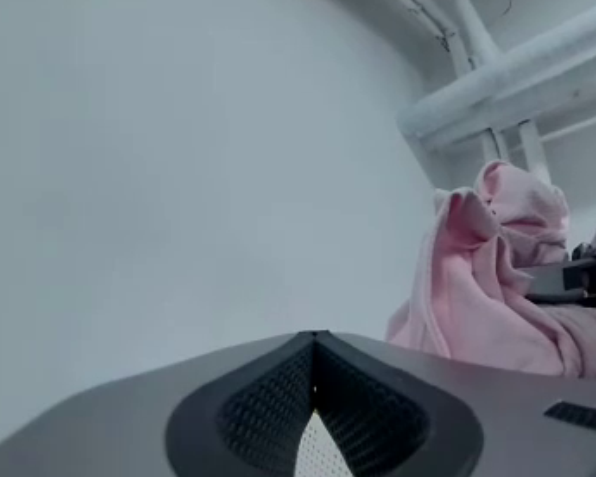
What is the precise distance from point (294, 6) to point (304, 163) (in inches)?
30.92

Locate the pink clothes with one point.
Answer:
(493, 280)

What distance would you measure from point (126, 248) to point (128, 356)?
248 mm

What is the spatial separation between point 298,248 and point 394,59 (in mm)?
1273

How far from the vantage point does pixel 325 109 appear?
2.980 feet

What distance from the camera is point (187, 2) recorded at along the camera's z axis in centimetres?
65.1

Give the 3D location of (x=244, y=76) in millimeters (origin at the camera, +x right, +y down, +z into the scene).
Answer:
(-183, -523, 746)

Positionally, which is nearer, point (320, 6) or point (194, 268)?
point (194, 268)

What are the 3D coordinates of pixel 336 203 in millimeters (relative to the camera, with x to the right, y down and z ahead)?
(130, -120, 878)

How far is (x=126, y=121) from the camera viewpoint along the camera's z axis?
564 mm

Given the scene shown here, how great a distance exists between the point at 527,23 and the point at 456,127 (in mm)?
809

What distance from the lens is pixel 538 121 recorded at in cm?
87.6

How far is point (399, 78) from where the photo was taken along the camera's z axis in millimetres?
1218

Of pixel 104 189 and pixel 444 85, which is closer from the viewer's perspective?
pixel 104 189

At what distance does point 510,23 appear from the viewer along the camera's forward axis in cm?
88.7

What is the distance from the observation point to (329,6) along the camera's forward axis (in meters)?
1.008

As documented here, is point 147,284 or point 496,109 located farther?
point 496,109

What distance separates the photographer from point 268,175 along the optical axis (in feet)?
2.497
